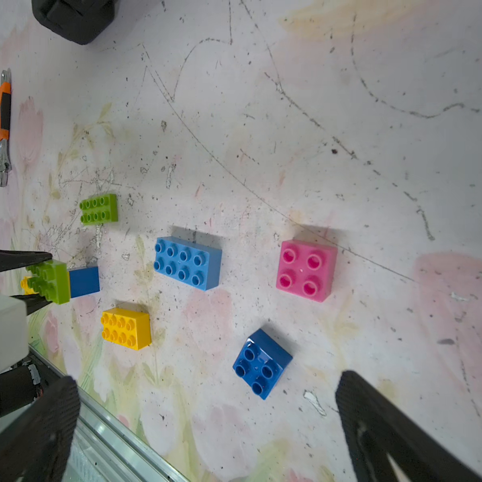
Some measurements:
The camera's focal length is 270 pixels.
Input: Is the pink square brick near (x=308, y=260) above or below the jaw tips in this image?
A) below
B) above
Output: B)
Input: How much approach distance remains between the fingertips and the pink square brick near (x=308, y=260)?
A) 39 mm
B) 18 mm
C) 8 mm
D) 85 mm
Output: D)
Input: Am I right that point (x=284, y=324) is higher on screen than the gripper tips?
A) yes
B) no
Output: A)
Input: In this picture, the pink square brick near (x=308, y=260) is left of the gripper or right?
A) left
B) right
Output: B)
